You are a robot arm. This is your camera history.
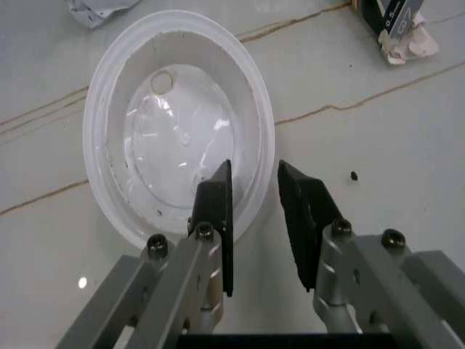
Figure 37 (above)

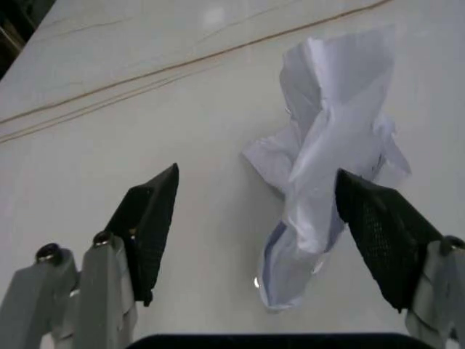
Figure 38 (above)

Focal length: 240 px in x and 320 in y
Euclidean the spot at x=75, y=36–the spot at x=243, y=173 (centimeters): 39.0
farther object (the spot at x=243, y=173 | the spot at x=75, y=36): spot at x=75, y=36
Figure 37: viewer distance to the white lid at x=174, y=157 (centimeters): 16.2
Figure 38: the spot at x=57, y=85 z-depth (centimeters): 34.8
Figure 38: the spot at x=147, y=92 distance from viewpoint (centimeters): 29.7
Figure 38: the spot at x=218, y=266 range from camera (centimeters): 18.2
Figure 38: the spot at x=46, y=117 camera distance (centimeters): 31.6
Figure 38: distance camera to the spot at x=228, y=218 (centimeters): 19.8
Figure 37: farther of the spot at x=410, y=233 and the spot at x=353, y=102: spot at x=353, y=102
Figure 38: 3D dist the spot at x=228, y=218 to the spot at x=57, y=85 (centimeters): 32.4
